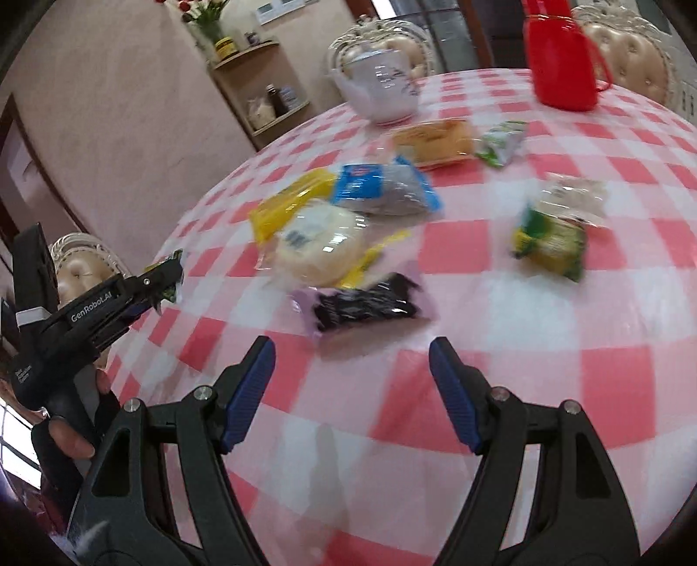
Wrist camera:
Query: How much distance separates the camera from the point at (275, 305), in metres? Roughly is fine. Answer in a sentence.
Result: The z-distance from the camera to the point at (275, 305) is 0.22 metres.
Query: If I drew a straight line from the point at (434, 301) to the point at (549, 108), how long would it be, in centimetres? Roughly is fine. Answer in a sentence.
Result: In the real scene, the point at (434, 301) and the point at (549, 108) are separated by 41 centimetres, point to point.
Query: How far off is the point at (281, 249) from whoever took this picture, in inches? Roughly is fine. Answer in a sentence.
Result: The point at (281, 249) appears at a camera distance of 8 inches.
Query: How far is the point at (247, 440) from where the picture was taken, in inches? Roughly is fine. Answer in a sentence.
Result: The point at (247, 440) is at a depth of 5 inches.
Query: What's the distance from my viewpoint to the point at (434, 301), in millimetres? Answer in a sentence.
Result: The point at (434, 301) is at a depth of 161 millimetres.
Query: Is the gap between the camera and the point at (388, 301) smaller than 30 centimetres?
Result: yes
